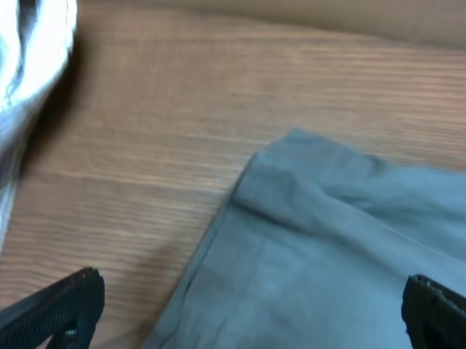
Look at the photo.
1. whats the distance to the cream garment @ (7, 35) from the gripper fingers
~241 mm
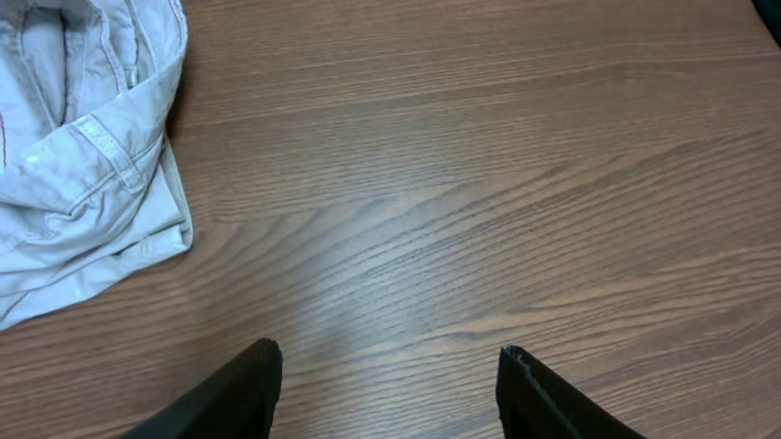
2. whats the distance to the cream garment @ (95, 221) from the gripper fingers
~235 mm
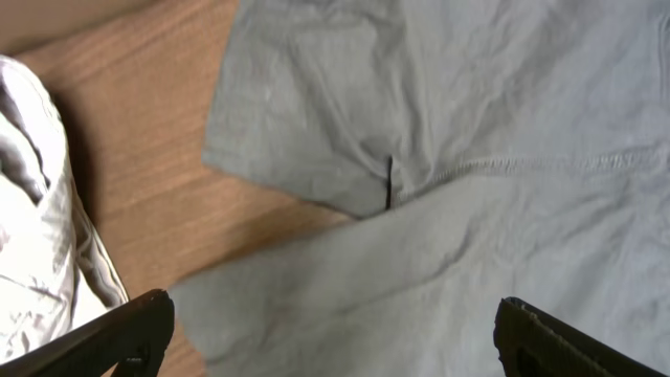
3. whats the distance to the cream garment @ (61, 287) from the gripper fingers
~264 mm
